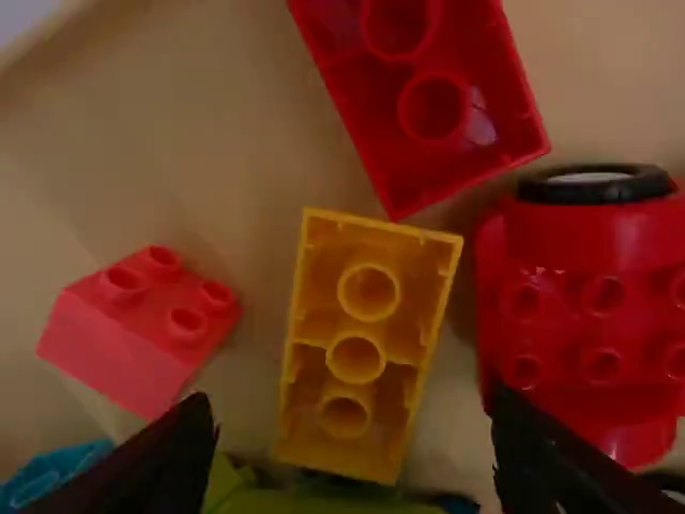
[request] Set the gripper width for the pinkish-red block at (140, 327): how wide is it? Round it.
[reply] Approx. 0.03 m
[request] How far apart, point to point, are the yellow block at (369, 295) and the pinkish-red block at (140, 327)? Round it.
[reply] Approx. 0.05 m
[request] For this image, determine the depth of the hollow red block at (434, 102). Round it.
[reply] Approx. 0.07 m
